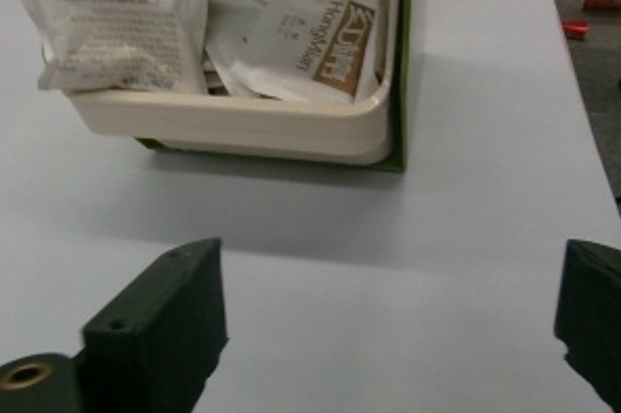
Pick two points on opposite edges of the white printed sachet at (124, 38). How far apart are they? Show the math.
Physical span ≈ 5.4 cm
Endpoints: (40, 38), (202, 38)
Span in the image = 202 − 40 = 162 px
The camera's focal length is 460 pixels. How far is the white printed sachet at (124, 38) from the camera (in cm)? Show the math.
Depth = focal length × physical span ÷ span in the image = 460 × 5.4 ÷ 162 = 15.3 cm
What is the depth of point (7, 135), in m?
0.27
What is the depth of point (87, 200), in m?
0.23
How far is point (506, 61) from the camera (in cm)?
28.5
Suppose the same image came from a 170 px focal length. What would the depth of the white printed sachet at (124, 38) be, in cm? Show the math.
Depth = focal length × physical span ÷ span in the image = 170 × 5.4 ÷ 162 = 5.7 cm
